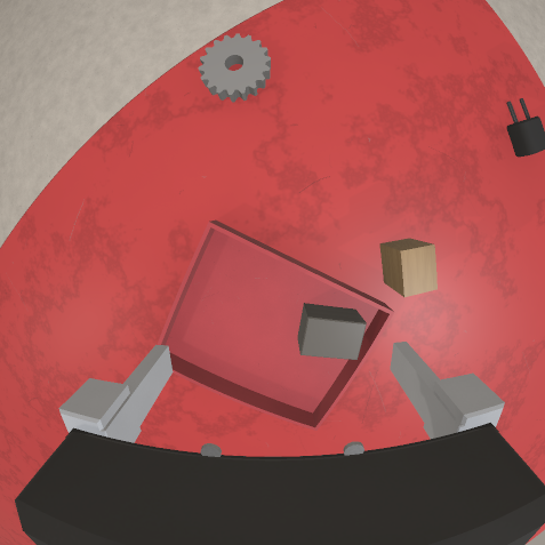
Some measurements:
How far ahead, along the approach direction, is the plug from the gripper fingers? In millimetres, please. Just the number.
Answer: 63
The plug: lateral and vertical shift needed to align the TCP? In millimetres, please.
Answer: 194 right and 133 up
What's the planar correction from the current tool axis to the gear? In millimetres, please.
Answer: 32 left and 171 up
How much should the hand move in the plane at right angles to the fingers to point right at the block at pixel 409,266? In millimetres, please.
Answer: 77 right and 33 up
For a student exercise: find the displacement, in the gripper frame, from the fingertips to the spot at pixel 123,222. In millimetres, please.
Answer: 114 left, 58 up and 82 forward
Figure out the distance from the fingertips to the tray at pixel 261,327. In millimetres, please. Just the number.
Answer: 83
you're the gripper. is the block at pixel 330,331 less than 90 mm from your fingertips?
Answer: yes
